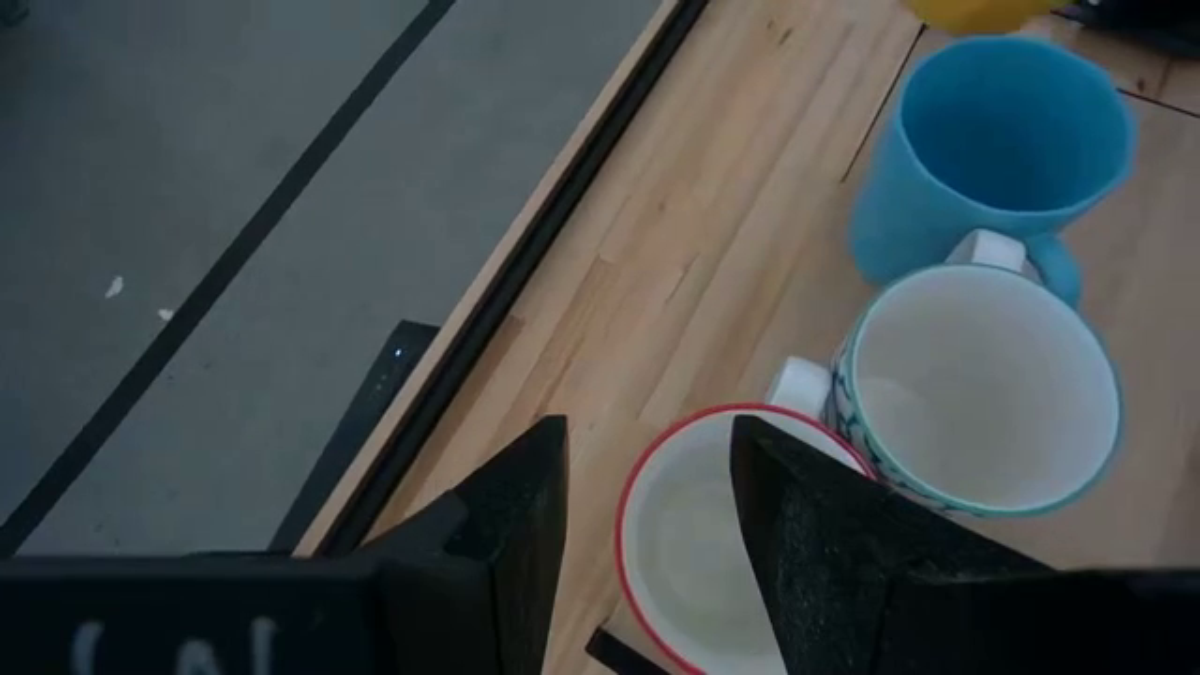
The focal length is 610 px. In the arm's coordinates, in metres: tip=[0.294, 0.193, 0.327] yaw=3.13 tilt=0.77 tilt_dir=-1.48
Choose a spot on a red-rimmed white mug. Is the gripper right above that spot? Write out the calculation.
Red-rimmed white mug: pixel (689, 584)
Spot straight below the gripper: (667, 518)
Offset right in the picture ≈ 0.006 m
Offset up in the picture ≈ -0.019 m
Picture right, in the arm's axes = (cos(yaw), sin(yaw)) = (cos(3.13), sin(3.13)) = (-1.000, 0.012)
Picture up, in the arm's axes = (-sin(yaw), cos(yaw)) = (-0.012, -1.000)
Move = offset right × picture right + offset up × picture up = 0.006 × (-1.000, 0.012) + (-0.019) × (-0.012, -1.000) = (-0.006, 0.019) m
Goal = tip + move = (0.294, 0.193) + (-0.006, 0.019) = (0.288, 0.212) m
Length of the move = √((-0.006)² + 0.019²) = 0.01992 m
Lined up (within 0.02 m)? 0.01992 < 0.02, so yes
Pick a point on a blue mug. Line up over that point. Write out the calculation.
Blue mug: pixel (1009, 134)
Spot straight below the gripper: (667, 518)
Offset right in the picture ≈ 0.162 m
Offset up in the picture ≈ 0.169 m
Picture right, in the arm's axes = (cos(yaw), sin(yaw)) = (cos(3.13), sin(3.13)) = (-1.000, 0.012)
Picture up, in the arm's axes = (-sin(yaw), cos(yaw)) = (-0.012, -1.000)
Move = offset right × picture right + offset up × picture up = 0.162 × (-1.000, 0.012) + 0.169 × (-0.012, -1.000) = (-0.164, -0.167) m
Goal = tip + move = (0.294, 0.193) + (-0.164, -0.167) = (0.130, 0.026) m
Length of the move = √((-0.164)² + (-0.167)²) = 0.234 m
Already lined up (within 0.02 m)? 0.234 ≥ 0.02, so no
